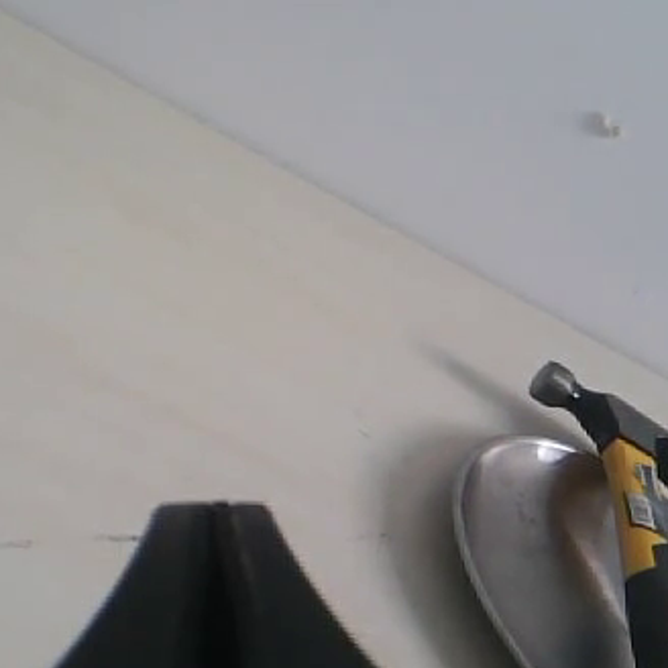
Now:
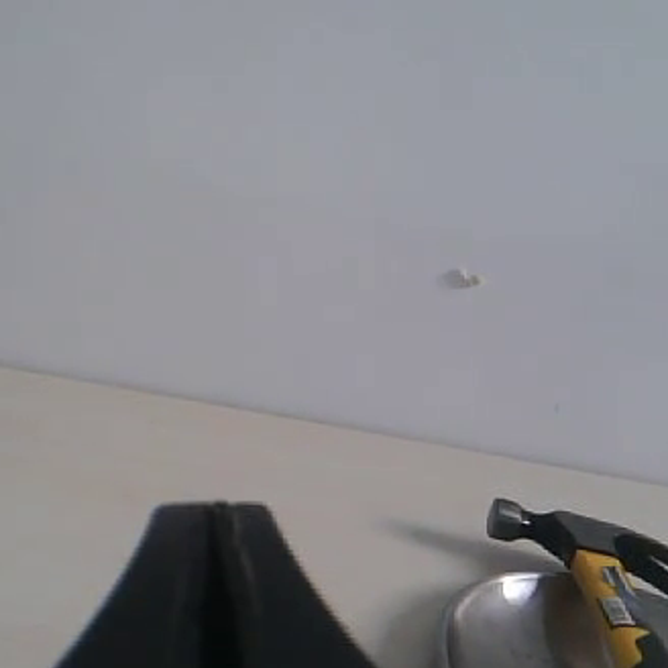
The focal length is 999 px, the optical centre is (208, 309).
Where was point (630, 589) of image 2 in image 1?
[658, 493]
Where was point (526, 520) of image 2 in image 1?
[575, 392]
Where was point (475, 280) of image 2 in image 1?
[615, 130]
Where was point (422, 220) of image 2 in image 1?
[589, 46]
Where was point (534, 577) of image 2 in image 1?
[563, 449]
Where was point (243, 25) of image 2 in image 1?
out of view
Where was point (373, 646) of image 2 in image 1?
[386, 463]
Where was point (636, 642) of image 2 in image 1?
[653, 547]
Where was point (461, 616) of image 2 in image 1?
[483, 464]
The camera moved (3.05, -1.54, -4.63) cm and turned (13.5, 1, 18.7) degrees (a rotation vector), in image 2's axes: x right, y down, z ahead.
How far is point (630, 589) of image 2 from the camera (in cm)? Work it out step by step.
In image 1: (658, 493)
Lens distortion: small
With the camera's turn undone = (658, 493) rotated by (-13.5, -1, -18.7) degrees = (738, 580)
Parallax in x = 738 - 630 = 108 px
Pixels from centre = 738 - 208 = 530 px
Depth = (focal length * move right - pixels from centre * move ahead) / parallax = (999 * 3.05 - 530 * (-4.63)) / 108 = (3046.95 - (-2453.9)) / 108 = 5500.85 / 108 = 50.9 cm
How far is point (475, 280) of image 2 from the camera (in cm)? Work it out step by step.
In image 1: (615, 130)
Lens distortion: small
With the camera's turn undone = (615, 130) rotated by (-13.5, -1, -18.7) degrees = (545, 250)
Parallax in x = 545 - 475 = 70 px
Pixels from centre = 545 - 208 = 337 px
Depth = (focal length * move right - pixels from centre * move ahead) / parallax = (999 * 3.05 - 337 * (-4.63)) / 70 = (3046.95 - (-1560.31)) / 70 = 4607.26 / 70 = 65.8 cm
